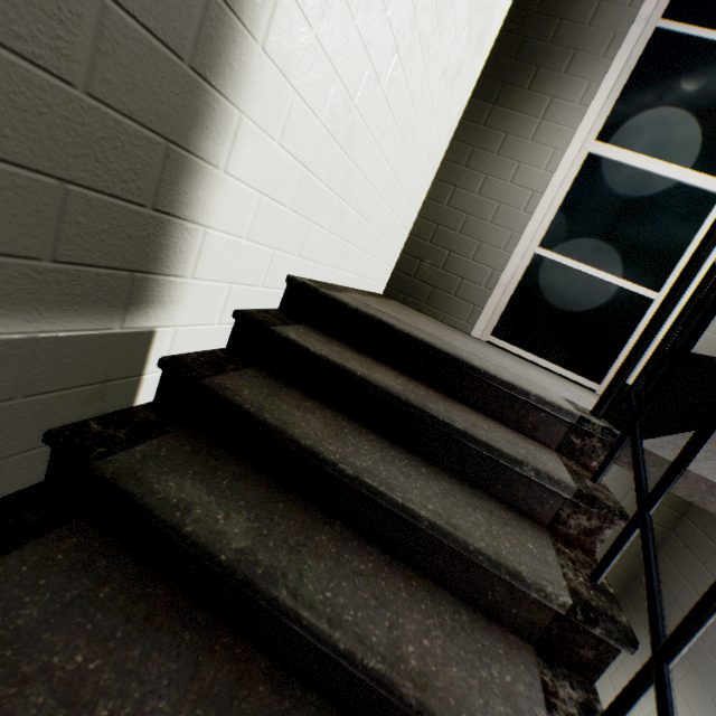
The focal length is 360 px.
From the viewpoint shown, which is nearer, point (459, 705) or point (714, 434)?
point (459, 705)

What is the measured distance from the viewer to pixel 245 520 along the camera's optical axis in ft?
3.02

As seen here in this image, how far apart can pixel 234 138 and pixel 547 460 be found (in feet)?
4.73

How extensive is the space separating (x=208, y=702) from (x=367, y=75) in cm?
204

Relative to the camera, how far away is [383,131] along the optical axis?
185cm

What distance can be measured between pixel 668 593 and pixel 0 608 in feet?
12.4

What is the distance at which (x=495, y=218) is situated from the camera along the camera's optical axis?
3.01 meters

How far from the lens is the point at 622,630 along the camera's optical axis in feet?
2.80

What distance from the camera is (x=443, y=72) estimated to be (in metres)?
2.21

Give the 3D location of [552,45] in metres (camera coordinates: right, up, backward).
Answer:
(1.49, 2.40, -2.75)

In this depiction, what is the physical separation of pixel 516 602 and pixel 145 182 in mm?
1409

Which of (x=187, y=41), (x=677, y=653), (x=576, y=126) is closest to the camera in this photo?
(x=677, y=653)

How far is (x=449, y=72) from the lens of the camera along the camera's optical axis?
2297 millimetres

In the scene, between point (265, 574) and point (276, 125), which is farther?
point (276, 125)

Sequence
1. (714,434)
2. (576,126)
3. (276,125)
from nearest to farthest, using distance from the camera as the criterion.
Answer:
(714,434), (276,125), (576,126)

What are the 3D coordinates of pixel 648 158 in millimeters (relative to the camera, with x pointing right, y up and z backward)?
(2257, 1553, -2783)

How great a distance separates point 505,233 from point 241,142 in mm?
2536

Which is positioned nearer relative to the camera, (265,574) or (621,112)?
(265,574)

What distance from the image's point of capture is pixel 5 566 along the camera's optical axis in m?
0.77

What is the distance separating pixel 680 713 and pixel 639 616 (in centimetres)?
67

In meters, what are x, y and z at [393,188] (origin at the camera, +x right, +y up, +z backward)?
(0.23, 1.12, -2.36)

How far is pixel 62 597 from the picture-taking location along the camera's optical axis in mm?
758

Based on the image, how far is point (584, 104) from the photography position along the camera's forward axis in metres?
2.73
